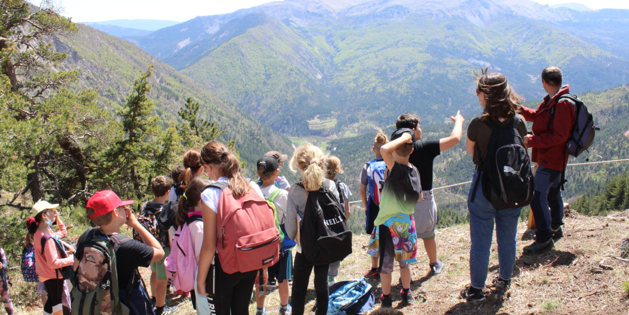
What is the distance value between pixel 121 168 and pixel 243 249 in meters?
14.8

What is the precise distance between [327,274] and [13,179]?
7970 mm

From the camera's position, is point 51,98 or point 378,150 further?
point 51,98

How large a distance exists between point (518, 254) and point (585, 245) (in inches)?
29.7

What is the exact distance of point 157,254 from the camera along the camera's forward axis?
9.27ft

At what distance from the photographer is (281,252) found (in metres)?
3.87

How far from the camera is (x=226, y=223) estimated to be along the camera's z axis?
259 centimetres

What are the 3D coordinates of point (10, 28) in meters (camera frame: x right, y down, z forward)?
(-9.77, -4.13, 11.01)

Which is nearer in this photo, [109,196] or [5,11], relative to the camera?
[109,196]

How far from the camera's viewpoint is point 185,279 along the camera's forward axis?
309 centimetres

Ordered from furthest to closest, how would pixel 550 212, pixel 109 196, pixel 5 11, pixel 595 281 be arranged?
1. pixel 5 11
2. pixel 550 212
3. pixel 595 281
4. pixel 109 196

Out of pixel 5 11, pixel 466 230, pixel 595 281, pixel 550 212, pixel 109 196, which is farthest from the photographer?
pixel 5 11

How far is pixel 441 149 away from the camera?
3.77 meters

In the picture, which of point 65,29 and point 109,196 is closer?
point 109,196

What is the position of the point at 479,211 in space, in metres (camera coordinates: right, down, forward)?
(1.52, 0.49, 3.16)

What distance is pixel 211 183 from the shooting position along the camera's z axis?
8.72 feet

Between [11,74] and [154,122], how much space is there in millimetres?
6278

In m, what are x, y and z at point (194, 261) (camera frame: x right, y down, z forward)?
(-1.09, 0.94, 3.10)

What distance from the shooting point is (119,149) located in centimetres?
1495

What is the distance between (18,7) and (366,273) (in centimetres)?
1314

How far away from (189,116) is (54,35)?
15.9 metres

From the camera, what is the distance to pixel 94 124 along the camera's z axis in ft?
39.5

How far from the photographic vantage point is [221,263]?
2658mm
